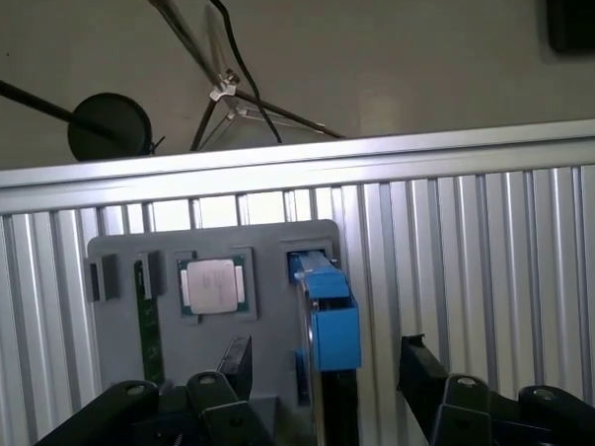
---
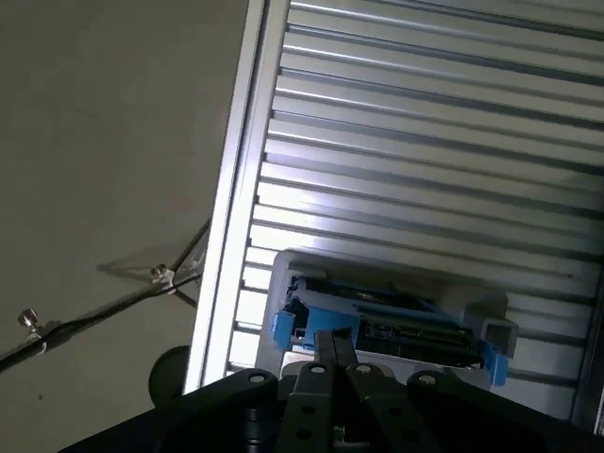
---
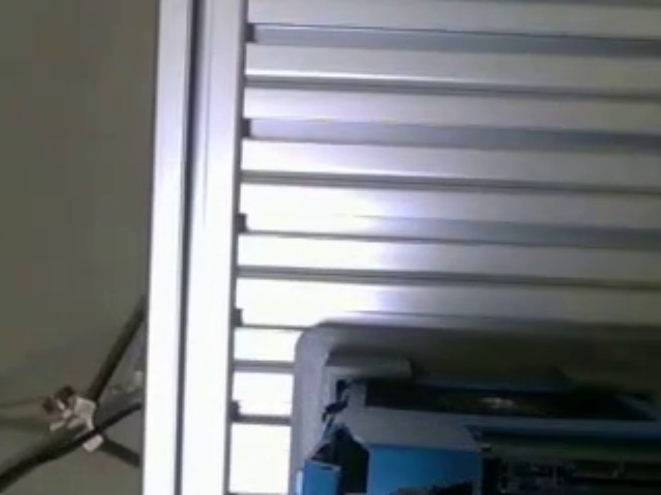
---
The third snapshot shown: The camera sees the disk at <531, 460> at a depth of twenty centimetres.
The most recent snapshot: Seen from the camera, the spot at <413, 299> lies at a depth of thirty-five centimetres.
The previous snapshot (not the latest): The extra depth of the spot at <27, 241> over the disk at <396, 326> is one hundred four centimetres.
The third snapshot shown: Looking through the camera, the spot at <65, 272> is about one hundred twenty-one centimetres away.
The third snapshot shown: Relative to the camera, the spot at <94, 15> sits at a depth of one hundred twenty-two centimetres.
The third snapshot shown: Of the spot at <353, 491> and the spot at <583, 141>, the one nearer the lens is the spot at <353, 491>.
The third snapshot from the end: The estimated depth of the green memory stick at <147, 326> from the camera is thirty-one centimetres.
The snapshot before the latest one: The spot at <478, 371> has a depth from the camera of twenty centimetres.
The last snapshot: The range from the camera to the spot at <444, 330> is thirty-five centimetres.
